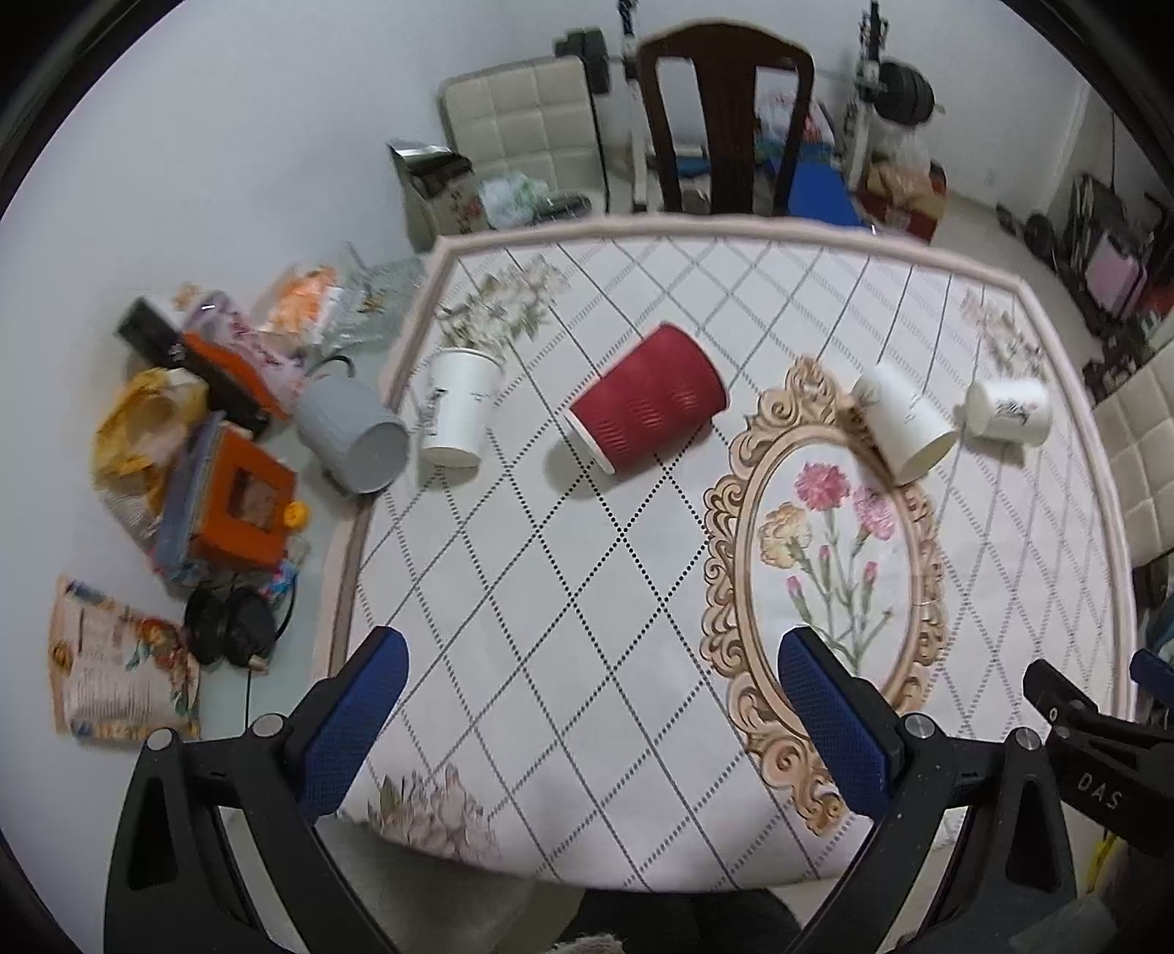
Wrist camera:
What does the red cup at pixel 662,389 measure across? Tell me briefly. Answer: Somewhere near 0.070 metres.
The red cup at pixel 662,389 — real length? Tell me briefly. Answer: Looks like 0.110 metres.
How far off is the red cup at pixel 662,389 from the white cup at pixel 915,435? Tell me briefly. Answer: About 0.204 metres, straight-line.
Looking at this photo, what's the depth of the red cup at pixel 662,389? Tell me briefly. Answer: Approximately 0.317 metres.
